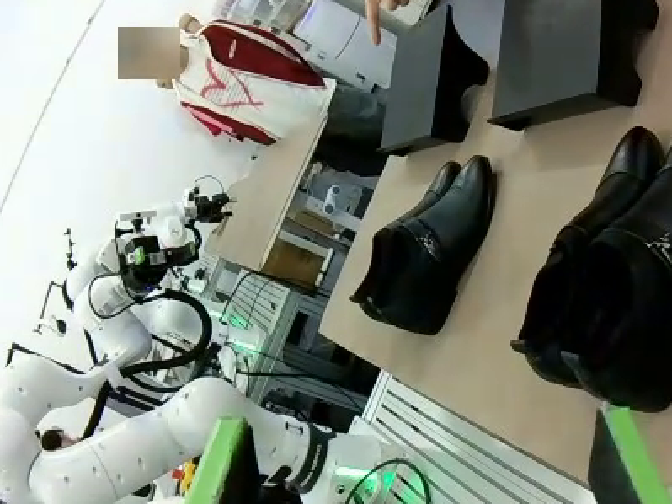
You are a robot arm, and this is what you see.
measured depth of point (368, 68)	454 cm
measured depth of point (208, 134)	472 cm
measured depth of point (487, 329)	72 cm
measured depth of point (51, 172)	433 cm
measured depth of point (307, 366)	221 cm
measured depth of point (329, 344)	226 cm
